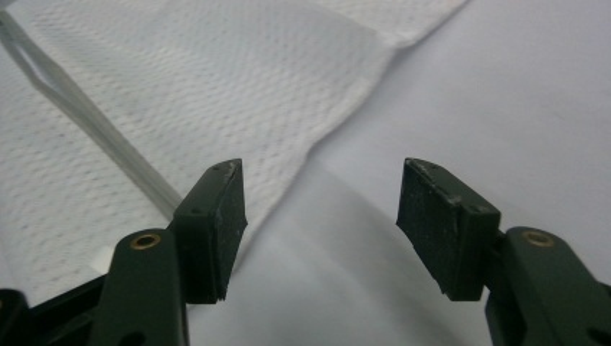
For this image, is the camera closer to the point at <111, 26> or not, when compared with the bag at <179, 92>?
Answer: No.
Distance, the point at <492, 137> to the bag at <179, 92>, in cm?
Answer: 17.2
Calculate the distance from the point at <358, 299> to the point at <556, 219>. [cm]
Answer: 8.4
